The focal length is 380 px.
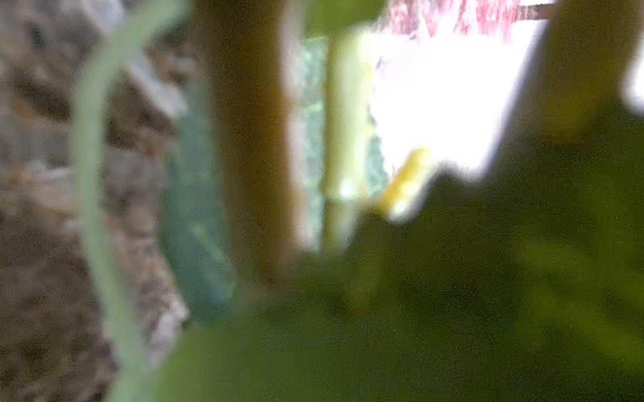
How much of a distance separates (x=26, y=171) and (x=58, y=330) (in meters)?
0.018

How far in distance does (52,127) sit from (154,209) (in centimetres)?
1.5

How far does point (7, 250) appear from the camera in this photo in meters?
0.038

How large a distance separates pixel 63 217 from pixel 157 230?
0.012 metres

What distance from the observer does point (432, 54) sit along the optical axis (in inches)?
5.12

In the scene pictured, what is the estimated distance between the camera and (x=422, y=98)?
129 mm

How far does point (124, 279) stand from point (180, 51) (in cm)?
2.9

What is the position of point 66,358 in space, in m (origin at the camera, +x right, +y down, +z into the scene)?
(-0.030, 0.018, 0.045)

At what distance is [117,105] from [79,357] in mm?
29

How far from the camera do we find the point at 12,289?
39 mm

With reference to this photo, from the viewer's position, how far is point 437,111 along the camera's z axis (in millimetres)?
148

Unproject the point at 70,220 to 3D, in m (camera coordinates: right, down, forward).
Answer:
(-0.028, 0.002, 0.043)

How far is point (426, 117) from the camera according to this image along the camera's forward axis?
0.452ft

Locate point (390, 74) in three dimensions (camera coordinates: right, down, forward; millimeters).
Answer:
(18, -32, 103)

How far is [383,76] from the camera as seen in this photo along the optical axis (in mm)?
100

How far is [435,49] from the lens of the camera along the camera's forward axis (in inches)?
5.12

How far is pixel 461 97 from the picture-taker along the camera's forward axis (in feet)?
0.569
